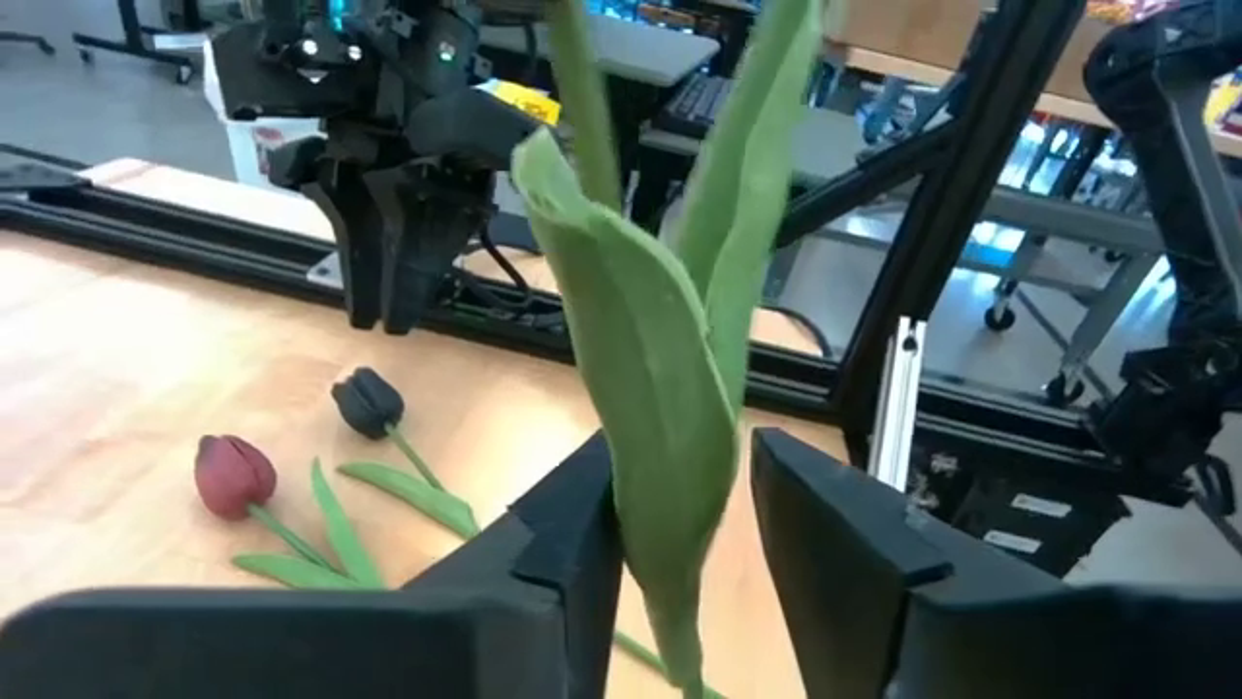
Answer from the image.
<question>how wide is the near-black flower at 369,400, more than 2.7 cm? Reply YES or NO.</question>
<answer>YES</answer>
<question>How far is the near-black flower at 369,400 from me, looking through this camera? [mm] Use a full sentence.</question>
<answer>Relative to the camera, the near-black flower at 369,400 sits at a depth of 401 mm.</answer>
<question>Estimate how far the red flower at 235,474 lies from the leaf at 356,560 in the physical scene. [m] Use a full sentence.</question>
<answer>Measured in 3D, the distance from the leaf at 356,560 to the red flower at 235,474 is 0.078 m.</answer>
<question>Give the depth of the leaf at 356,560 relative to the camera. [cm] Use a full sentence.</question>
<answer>The distance between the lens and the leaf at 356,560 is 33.2 cm.</answer>
